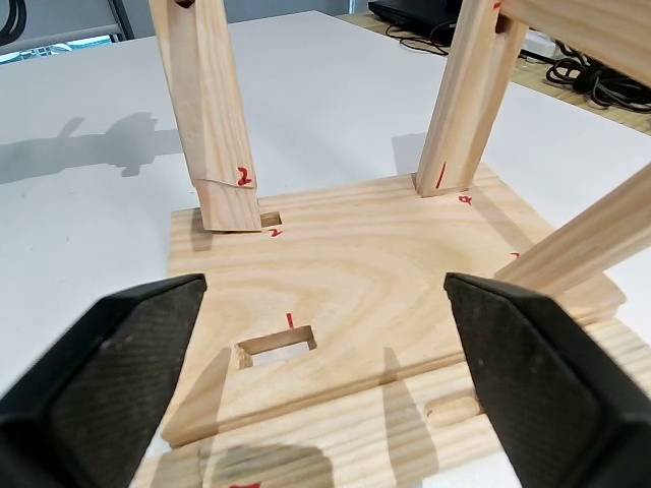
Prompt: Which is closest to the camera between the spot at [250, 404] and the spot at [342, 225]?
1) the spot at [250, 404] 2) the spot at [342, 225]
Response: 1

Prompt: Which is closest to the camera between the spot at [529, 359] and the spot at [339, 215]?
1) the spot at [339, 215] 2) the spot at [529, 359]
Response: 2

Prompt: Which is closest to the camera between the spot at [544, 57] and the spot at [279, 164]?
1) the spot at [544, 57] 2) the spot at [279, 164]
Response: 2

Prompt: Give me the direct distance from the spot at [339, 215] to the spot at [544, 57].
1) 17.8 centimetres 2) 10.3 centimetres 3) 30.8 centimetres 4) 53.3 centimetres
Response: 4

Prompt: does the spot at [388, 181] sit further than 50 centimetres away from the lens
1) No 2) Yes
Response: 1

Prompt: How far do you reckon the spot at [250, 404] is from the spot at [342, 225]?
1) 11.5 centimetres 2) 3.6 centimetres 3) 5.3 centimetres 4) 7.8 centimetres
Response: 1

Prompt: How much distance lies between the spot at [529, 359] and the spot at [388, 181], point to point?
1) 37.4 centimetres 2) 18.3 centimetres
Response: 2

